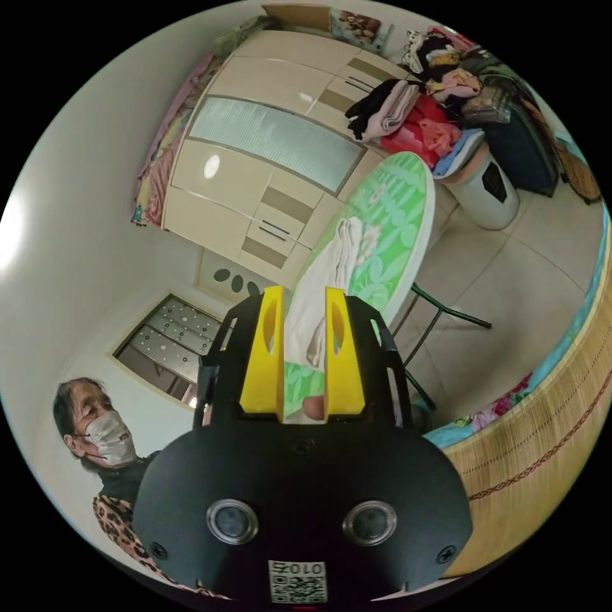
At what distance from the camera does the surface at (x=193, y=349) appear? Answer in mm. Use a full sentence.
The estimated depth of the surface at (x=193, y=349) from the camera is 2287 millimetres.
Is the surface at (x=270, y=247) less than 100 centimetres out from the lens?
No.
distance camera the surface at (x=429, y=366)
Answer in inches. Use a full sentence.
Looking through the camera, the surface at (x=429, y=366) is about 38.3 inches away.
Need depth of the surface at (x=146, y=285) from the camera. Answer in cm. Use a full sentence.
From where the picture was taken, the surface at (x=146, y=285) is about 242.2 centimetres away.
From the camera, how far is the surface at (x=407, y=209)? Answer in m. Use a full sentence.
From where the picture was taken, the surface at (x=407, y=209) is about 0.260 metres away.
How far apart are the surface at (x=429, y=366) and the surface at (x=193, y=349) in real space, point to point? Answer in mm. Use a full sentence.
A straight line from the surface at (x=429, y=366) to the surface at (x=193, y=349) would be 2810 millimetres long.
